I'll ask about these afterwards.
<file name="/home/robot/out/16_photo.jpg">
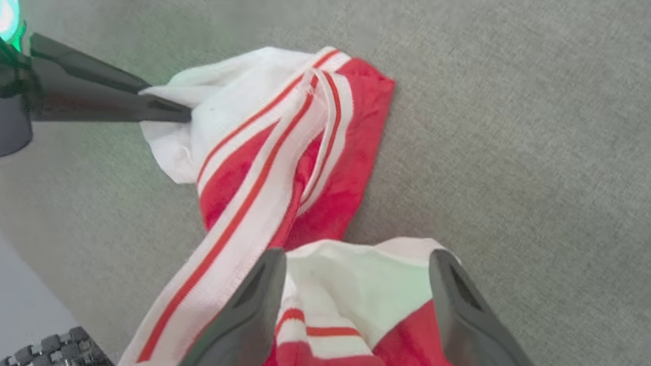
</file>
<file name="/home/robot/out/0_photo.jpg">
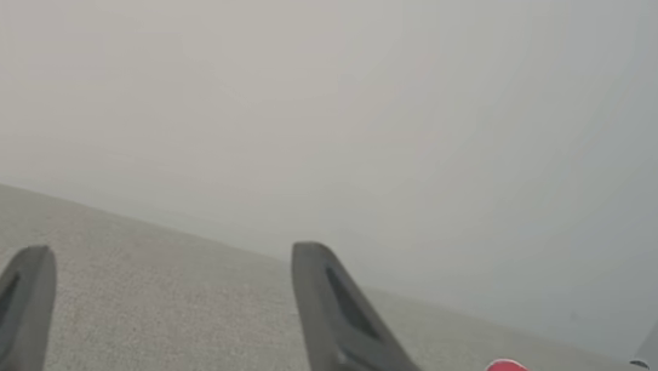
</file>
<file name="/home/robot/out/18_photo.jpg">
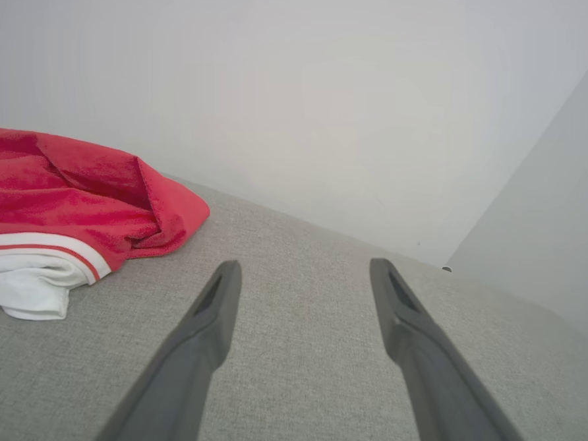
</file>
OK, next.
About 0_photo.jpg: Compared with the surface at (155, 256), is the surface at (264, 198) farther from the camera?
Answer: Yes
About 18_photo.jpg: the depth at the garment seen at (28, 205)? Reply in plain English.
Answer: I'd say 258 millimeters.
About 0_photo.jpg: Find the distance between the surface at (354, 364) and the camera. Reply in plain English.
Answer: About 79 millimeters.
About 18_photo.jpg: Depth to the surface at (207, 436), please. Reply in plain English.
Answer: Roughly 199 millimeters from the viewpoint.
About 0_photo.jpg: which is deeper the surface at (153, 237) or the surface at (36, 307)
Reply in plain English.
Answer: My answer is the surface at (153, 237).
